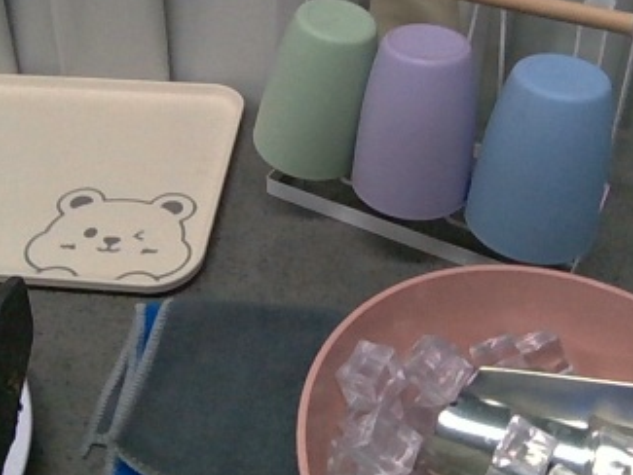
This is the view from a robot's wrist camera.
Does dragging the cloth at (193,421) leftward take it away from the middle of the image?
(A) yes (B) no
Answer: A
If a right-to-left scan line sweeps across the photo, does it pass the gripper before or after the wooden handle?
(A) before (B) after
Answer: B
